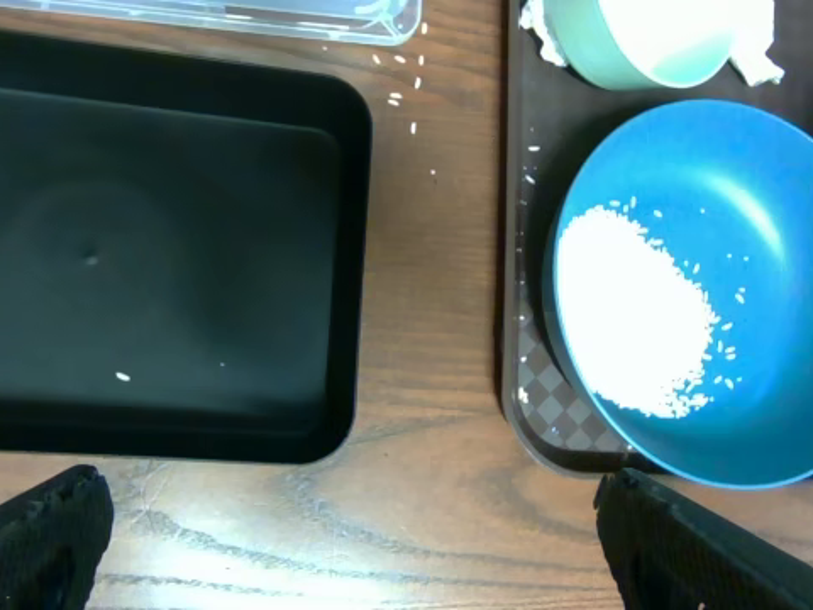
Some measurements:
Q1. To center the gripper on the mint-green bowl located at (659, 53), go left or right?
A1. right

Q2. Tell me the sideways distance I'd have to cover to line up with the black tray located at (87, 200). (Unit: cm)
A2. left 13.4

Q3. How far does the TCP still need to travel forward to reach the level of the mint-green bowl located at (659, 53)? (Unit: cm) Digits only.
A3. 29.5

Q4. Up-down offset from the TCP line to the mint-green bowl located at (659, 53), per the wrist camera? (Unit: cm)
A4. up 6.5

